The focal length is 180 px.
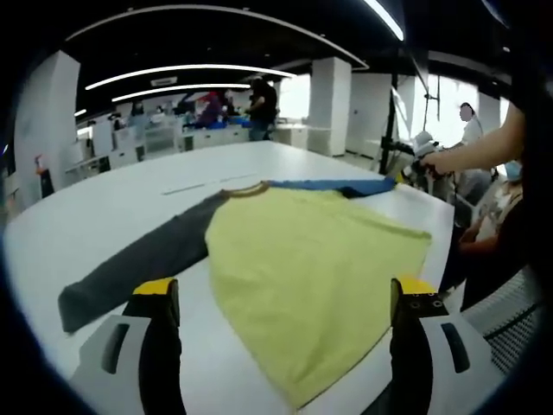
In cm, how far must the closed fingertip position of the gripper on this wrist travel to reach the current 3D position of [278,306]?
8.8

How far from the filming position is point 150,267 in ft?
0.68

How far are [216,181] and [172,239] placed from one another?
28.0 centimetres

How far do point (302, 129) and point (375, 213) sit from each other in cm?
306.2

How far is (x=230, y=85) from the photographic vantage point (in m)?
5.07

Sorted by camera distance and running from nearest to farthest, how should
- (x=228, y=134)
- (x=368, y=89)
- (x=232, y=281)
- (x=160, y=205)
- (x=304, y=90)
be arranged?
(x=232, y=281)
(x=160, y=205)
(x=228, y=134)
(x=368, y=89)
(x=304, y=90)

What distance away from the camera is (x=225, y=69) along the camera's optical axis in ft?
14.55

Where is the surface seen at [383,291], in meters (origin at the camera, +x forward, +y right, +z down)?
(0.199, 0.132, 0.118)

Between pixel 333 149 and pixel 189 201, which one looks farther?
pixel 333 149

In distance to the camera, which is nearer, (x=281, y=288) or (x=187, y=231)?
(x=281, y=288)

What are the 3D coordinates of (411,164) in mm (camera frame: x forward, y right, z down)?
(430, 368, -112)

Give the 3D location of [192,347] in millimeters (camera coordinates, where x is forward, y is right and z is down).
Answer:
(124, -93, 145)

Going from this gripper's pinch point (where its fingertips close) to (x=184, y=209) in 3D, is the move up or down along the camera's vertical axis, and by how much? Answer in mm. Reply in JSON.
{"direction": "up", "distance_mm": 37}

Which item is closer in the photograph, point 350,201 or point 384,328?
point 384,328

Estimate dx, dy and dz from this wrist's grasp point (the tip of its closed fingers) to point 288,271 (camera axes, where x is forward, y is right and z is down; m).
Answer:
(0.108, 0.008, 0.039)

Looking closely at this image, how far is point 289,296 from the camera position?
7.77 inches

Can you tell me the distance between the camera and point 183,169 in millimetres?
613

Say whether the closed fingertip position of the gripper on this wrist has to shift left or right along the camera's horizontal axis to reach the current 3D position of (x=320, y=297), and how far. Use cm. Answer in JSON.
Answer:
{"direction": "right", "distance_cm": 4.5}

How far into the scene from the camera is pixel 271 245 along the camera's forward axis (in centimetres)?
27.5

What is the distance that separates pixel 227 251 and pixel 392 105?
36.36 inches

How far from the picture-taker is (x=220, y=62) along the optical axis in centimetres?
389.0

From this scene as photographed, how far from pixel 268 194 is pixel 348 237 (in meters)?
0.21

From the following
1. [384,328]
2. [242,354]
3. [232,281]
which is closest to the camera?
[242,354]

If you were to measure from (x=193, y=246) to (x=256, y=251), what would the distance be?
0.337ft

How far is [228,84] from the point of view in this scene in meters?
5.06

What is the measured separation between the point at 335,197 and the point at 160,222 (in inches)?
15.48

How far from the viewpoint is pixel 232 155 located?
823 millimetres
